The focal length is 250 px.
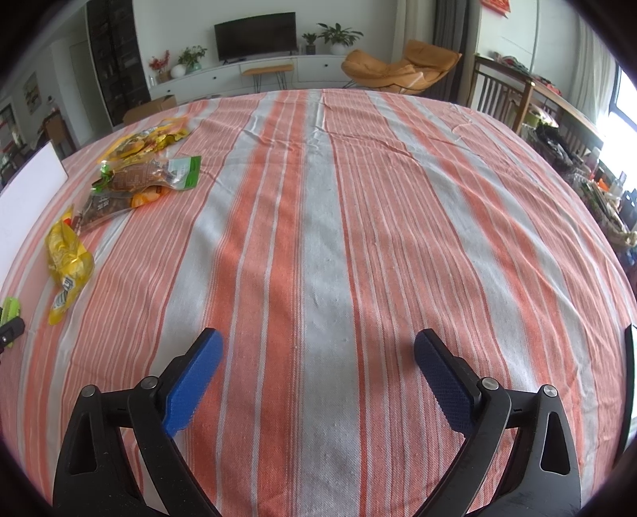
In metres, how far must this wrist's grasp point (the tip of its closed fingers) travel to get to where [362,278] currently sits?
0.036

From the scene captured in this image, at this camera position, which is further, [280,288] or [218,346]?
[280,288]

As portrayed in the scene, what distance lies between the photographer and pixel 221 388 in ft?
0.313

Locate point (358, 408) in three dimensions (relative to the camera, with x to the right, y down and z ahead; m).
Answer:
(0.018, 0.062, 0.091)

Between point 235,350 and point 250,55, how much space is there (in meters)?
3.059

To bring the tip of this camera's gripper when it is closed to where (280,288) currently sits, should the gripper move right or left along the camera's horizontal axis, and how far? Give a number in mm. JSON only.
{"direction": "left", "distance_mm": 20}

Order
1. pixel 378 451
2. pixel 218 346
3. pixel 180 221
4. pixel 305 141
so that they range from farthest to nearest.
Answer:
1. pixel 305 141
2. pixel 180 221
3. pixel 218 346
4. pixel 378 451

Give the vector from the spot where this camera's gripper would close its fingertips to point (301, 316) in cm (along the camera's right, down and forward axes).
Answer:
(-0.8, -1.1, -1.2)

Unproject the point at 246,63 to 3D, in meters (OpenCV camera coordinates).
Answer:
(-0.737, -2.103, 1.904)

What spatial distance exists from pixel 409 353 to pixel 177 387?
9.8 cm

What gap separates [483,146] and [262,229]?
11.82 inches

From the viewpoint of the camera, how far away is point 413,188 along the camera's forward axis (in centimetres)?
18.1

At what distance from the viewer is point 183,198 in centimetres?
17.9

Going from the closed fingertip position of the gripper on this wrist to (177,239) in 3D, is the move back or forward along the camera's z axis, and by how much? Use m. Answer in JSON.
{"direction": "forward", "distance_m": 0.022}

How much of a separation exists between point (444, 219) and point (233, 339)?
0.511 ft

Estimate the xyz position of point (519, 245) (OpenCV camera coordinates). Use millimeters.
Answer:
(155, -13, 142)

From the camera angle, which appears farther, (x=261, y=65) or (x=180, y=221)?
(x=261, y=65)

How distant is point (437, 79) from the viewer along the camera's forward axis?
50.97 inches

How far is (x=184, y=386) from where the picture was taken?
6.8 centimetres

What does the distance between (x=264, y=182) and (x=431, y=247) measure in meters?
0.131

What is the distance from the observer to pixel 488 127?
0.303 m

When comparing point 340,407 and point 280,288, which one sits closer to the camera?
point 340,407

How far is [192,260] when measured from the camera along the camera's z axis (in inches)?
5.49

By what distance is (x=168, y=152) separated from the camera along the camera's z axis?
0.242 meters

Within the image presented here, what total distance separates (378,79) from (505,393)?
5.740 feet

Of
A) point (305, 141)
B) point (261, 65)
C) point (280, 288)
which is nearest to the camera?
point (280, 288)

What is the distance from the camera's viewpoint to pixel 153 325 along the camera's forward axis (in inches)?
4.42
